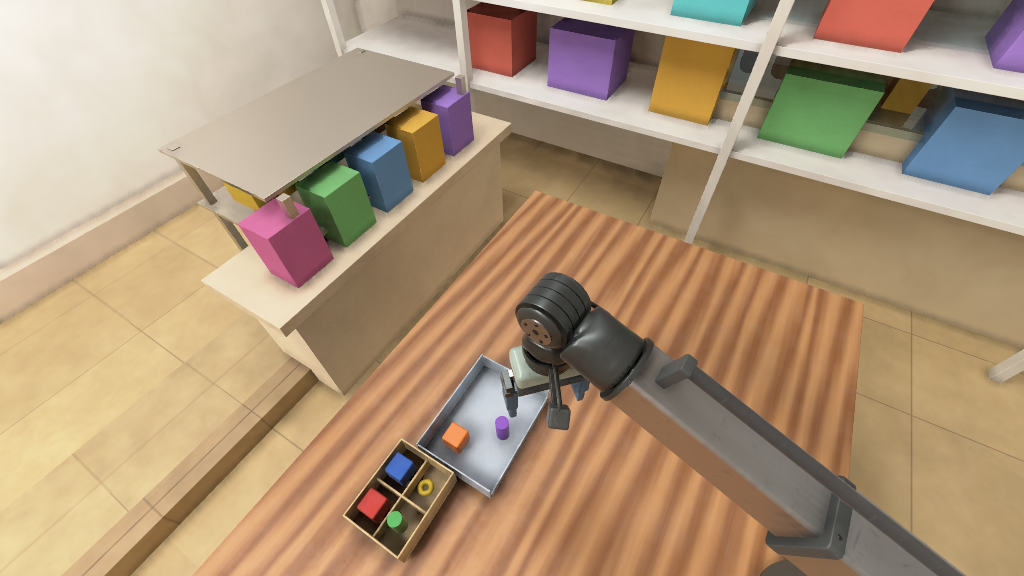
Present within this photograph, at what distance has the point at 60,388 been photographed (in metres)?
1.864

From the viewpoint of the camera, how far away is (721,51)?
5.440 feet

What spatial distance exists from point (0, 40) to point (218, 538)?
2.283 metres

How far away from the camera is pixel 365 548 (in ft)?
2.342

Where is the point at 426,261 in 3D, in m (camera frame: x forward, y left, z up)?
(1.965, 0.395, 0.123)

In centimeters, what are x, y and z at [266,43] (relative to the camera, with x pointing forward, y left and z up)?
(275.1, 158.9, 158.2)

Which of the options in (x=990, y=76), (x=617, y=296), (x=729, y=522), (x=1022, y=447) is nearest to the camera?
(x=729, y=522)

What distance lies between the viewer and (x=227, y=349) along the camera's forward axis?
185.9 centimetres

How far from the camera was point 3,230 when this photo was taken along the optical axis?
80.58 inches

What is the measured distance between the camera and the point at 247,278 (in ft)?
4.758

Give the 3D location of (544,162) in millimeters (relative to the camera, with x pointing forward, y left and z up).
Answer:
(2892, -221, 854)

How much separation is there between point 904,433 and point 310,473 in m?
2.115

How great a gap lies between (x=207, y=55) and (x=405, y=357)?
2664 millimetres

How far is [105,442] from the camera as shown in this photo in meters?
1.604

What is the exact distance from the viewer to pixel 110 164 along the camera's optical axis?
90.60 inches

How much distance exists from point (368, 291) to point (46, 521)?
1289 millimetres

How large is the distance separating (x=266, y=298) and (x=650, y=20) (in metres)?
1.703

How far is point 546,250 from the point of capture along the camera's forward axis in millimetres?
1157

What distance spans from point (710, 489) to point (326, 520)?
68.1 centimetres

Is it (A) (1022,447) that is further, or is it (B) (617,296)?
(A) (1022,447)

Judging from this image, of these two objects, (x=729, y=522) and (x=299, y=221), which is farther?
(x=299, y=221)

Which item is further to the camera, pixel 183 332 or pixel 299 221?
pixel 183 332

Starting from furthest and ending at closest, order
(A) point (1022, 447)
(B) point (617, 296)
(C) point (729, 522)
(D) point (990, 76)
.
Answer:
(A) point (1022, 447) > (D) point (990, 76) > (B) point (617, 296) > (C) point (729, 522)
